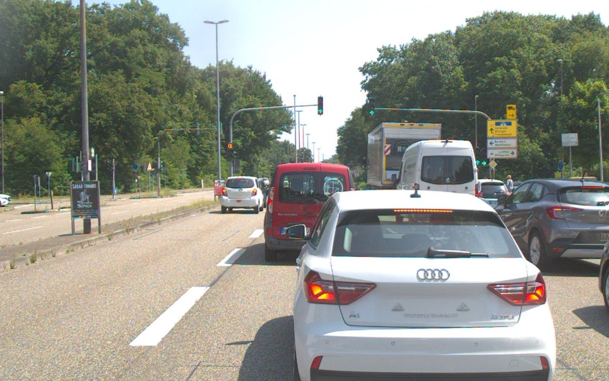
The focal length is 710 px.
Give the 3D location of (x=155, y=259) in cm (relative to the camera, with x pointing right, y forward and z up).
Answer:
(-280, 1348, -122)

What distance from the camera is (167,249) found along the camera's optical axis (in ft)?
50.2

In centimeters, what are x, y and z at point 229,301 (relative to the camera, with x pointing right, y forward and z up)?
(-92, 879, -130)

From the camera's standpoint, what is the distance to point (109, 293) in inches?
372

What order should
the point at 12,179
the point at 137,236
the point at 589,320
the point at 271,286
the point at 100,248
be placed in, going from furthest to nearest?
the point at 12,179 → the point at 137,236 → the point at 100,248 → the point at 271,286 → the point at 589,320

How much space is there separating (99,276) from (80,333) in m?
4.10

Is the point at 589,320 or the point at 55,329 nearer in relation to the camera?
the point at 55,329

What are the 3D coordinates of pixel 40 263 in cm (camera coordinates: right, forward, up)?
(-461, 1263, -121)

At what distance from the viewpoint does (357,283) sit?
427 cm

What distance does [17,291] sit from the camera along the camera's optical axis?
9.59 m

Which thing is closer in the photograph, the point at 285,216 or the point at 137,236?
the point at 285,216

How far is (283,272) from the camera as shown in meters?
11.6

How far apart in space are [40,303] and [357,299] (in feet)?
18.4

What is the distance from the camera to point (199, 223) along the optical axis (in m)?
23.8

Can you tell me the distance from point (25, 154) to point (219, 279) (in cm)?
7045

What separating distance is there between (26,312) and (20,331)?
114cm

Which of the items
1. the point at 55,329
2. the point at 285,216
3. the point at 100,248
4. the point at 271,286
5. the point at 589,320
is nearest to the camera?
the point at 55,329

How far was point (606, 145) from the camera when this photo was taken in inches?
1824

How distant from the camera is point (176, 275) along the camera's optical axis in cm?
1123

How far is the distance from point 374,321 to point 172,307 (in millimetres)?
4616

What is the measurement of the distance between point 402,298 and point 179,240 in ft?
44.9

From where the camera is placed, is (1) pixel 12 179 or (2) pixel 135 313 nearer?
(2) pixel 135 313

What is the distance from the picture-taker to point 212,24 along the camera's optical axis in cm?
4237
